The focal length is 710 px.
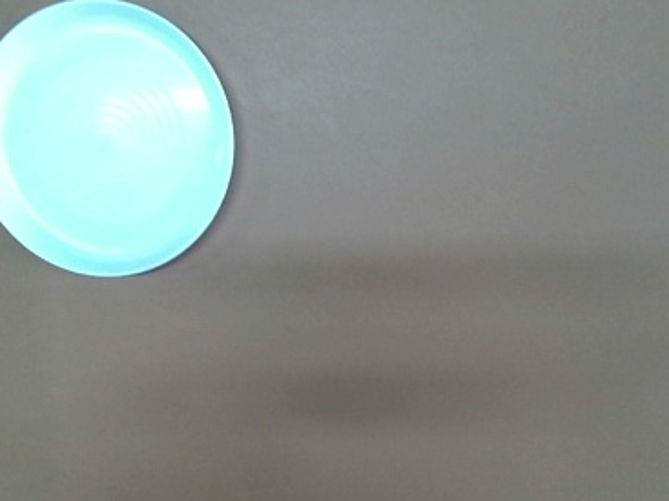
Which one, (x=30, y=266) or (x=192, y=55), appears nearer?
(x=192, y=55)

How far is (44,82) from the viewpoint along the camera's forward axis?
48.6cm

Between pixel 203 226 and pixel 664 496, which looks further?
pixel 664 496

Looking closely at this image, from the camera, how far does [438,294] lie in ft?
1.66

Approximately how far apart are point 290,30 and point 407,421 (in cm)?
28.8

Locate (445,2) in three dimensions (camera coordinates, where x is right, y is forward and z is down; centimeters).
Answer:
(7.1, 48.0, -16.0)

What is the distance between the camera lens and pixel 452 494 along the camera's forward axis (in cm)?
52.7

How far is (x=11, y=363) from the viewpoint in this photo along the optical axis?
1.705 ft

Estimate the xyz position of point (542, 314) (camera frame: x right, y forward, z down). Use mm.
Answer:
(146, 507, 46)

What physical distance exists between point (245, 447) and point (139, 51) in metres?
0.29

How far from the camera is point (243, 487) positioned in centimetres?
53.0

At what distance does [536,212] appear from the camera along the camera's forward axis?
0.50 m

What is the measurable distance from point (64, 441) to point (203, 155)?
249 millimetres

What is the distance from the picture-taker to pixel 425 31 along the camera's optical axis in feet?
1.58

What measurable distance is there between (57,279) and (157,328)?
0.08 meters

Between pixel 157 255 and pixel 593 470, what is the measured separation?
14.04 inches

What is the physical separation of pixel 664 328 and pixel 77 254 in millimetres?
420

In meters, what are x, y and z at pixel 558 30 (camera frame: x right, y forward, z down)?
(0.144, 0.482, -0.141)

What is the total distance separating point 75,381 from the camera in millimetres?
521

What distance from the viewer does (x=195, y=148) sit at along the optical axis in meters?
0.49

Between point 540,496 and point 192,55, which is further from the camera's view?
point 540,496
